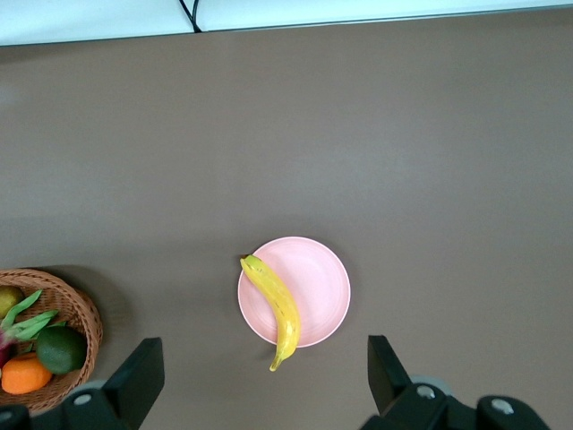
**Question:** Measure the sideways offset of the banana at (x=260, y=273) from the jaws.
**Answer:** In the left-right direction, the banana is displaced from the claw by 33 mm left.

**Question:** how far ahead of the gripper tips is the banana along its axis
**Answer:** The forward offset of the banana from the gripper's fingertips along the gripper's axis is 405 mm.

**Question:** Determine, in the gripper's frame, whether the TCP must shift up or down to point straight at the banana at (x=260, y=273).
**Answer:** In the end effector's frame, pointing straight at the banana at (x=260, y=273) requires the gripper to move down.

